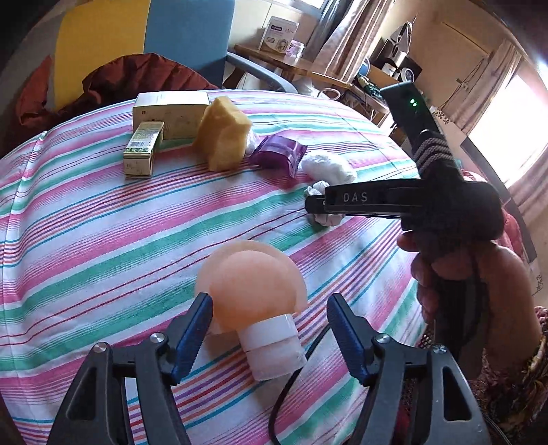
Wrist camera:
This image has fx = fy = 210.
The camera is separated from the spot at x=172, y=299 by thirteen centimetres.
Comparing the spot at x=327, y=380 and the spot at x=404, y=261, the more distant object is the spot at x=404, y=261.
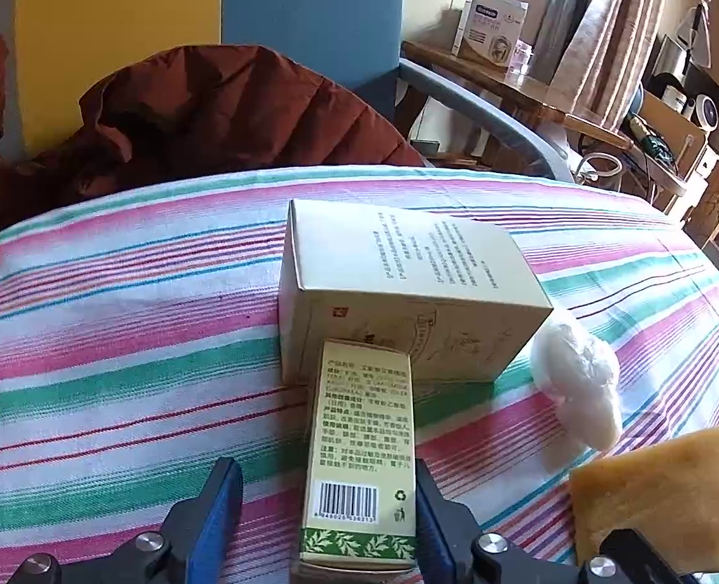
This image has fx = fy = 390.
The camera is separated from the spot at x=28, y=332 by thirteen centimetres.
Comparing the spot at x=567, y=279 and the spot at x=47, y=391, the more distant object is the spot at x=567, y=279.
